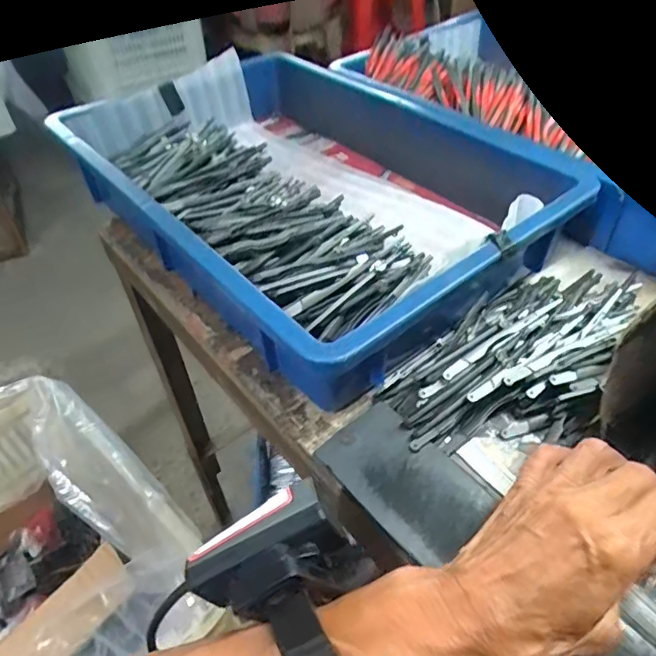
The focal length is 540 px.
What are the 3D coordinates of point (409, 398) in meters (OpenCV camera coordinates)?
(0.053, 0.046, 0.350)

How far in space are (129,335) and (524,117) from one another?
0.993m

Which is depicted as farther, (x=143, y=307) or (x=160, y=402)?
(x=160, y=402)

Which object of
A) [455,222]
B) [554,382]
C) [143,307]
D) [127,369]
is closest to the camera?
[554,382]

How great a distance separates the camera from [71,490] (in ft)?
2.292

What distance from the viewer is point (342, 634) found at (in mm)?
219

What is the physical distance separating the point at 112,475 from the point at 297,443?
0.416 metres

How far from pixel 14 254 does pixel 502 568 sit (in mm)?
1501

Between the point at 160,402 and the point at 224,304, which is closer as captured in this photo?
the point at 224,304

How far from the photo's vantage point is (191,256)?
0.413m

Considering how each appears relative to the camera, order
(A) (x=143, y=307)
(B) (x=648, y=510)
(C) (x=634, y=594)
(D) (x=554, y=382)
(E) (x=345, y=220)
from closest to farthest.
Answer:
(B) (x=648, y=510) → (C) (x=634, y=594) → (D) (x=554, y=382) → (E) (x=345, y=220) → (A) (x=143, y=307)

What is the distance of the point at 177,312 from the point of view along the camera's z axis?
0.432 meters

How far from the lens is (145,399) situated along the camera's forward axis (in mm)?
1075

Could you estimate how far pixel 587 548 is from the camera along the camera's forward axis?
0.205 metres

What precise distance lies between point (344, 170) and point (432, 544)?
1.295ft

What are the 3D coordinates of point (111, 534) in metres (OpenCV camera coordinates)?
(-0.281, 0.268, 0.699)

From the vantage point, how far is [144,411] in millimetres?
1074

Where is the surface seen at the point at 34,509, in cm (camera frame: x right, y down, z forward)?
(-43.5, 27.0, 80.0)

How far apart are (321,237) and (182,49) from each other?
1.300m

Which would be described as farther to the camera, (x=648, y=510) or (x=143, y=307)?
(x=143, y=307)

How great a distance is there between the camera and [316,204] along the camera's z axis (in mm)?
409

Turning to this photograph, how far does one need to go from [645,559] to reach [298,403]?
21.7 centimetres

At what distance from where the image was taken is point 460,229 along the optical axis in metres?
0.470
